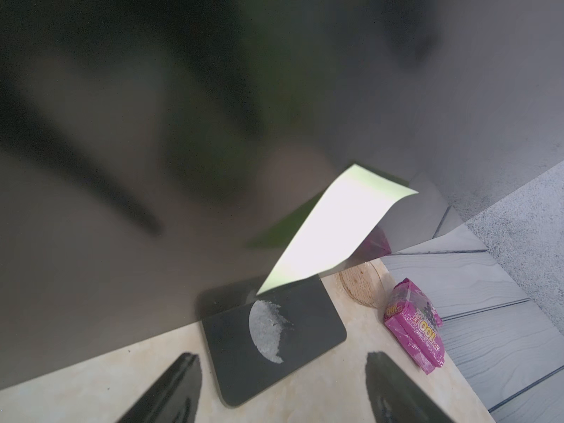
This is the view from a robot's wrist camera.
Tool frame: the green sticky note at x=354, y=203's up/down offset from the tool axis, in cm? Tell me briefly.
About 4.4 cm up.

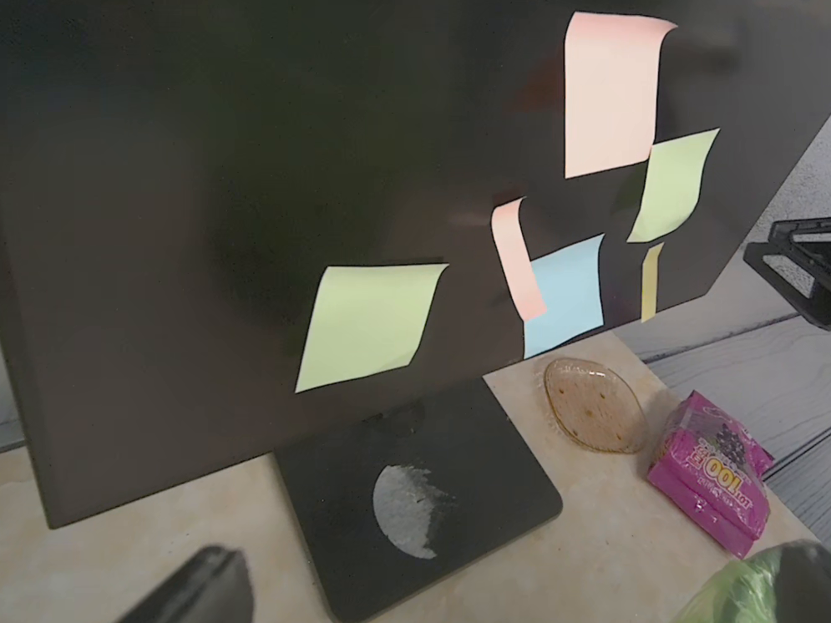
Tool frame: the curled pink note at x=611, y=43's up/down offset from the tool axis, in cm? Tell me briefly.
About 3.7 cm up.

